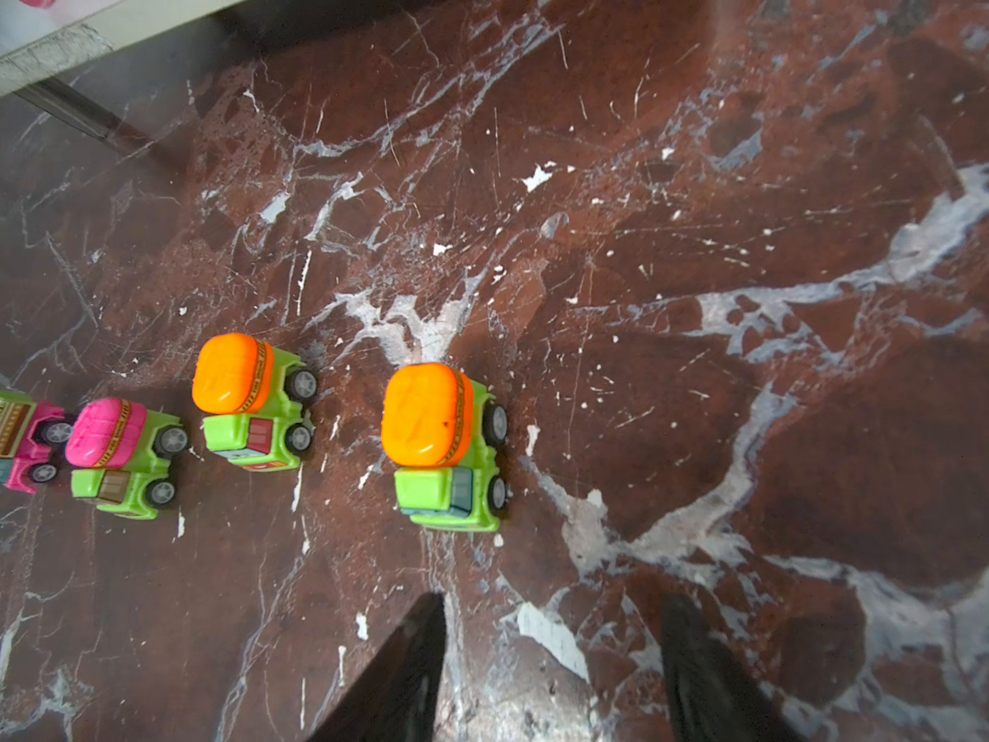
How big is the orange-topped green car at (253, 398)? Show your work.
Real span ≈ 5.0 cm
Edge pixels: (247, 469), (259, 339)
Span in pixels = √((259 - 247)² + (469 - 339)²) = 131 px
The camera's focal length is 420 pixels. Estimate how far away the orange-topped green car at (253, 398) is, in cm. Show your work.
Distance from the camera = focal length × real span / span in pixels = 420 × 5.0 / 131 = 16.0 cm
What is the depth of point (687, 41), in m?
0.16
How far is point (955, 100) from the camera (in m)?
0.12
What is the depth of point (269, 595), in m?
0.17
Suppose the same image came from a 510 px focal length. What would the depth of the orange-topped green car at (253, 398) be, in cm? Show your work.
Distance from the camera = focal length × real span / span in pixels = 510 × 5.0 / 131 = 19.5 cm
